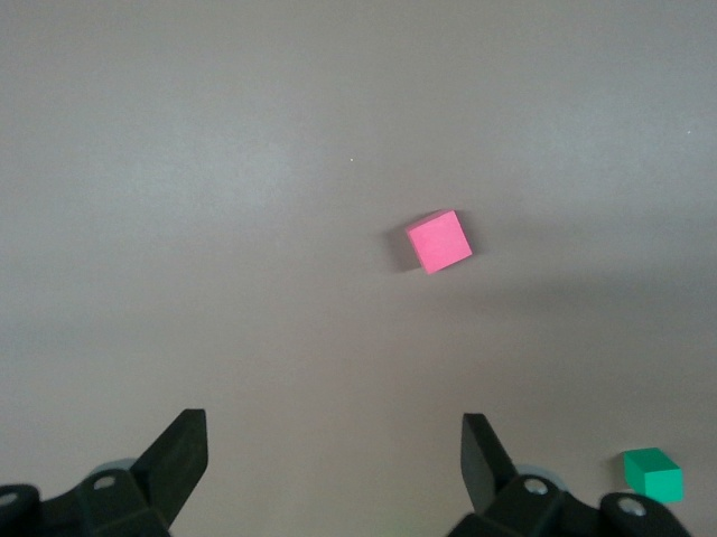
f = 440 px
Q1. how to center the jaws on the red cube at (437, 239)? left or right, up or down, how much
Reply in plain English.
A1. 10.1 cm to the right and 7.1 cm up, then it's aligned.

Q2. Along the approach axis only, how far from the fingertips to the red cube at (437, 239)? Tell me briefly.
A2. 37.0 cm.

